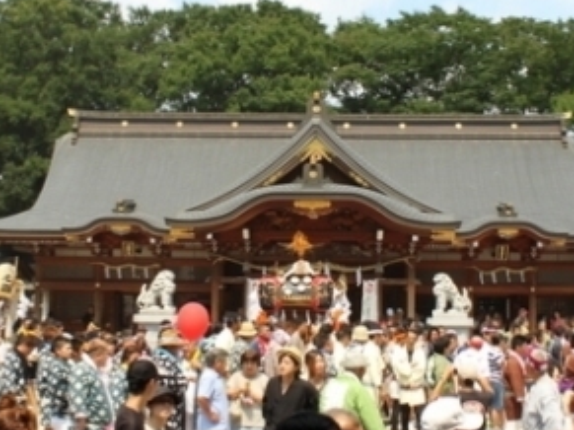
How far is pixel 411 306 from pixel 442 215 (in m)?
2.21

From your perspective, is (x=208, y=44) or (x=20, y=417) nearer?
(x=20, y=417)

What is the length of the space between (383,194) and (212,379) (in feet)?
63.8

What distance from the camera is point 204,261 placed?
96.2 feet

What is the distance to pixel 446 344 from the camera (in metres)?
14.2

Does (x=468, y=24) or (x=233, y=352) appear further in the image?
(x=468, y=24)

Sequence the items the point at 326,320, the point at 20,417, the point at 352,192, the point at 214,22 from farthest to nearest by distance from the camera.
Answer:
1. the point at 214,22
2. the point at 352,192
3. the point at 326,320
4. the point at 20,417

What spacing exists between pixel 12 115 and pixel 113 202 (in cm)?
1050

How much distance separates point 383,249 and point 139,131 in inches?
397

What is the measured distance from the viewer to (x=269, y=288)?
952 inches

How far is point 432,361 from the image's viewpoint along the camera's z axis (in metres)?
13.5

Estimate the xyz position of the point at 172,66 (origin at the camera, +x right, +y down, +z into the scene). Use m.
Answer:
(-4.29, -5.59, 46.82)

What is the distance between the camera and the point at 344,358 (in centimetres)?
1251

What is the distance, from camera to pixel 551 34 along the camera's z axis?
45.6 meters

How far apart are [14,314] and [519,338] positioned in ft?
28.8

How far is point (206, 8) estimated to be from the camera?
51.3 meters

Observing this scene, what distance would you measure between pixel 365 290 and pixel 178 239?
441 cm

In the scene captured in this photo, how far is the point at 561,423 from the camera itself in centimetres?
950

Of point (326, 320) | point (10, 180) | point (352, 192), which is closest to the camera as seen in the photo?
point (326, 320)

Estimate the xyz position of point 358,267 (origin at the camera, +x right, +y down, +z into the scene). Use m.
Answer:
(1.63, 1.20, 28.66)

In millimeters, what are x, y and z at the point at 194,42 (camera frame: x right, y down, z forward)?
(-3441, -6416, 46308)

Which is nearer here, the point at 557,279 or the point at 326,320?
the point at 326,320

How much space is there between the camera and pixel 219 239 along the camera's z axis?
28661 mm
